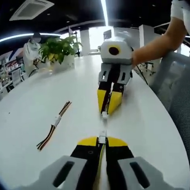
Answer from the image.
- At what distance from the camera does the plug at (104,115) appear in inches? Just the number.
= 6.3
- I'd like the distance from the camera to point (87,60). I need it in inches. Just the number.
= 38.1
- Tell which is farther away: point (151,38) or point (164,90).
= point (151,38)
- Along the viewing direction, how far away is point (128,81) in inches? Just the number.
= 6.8
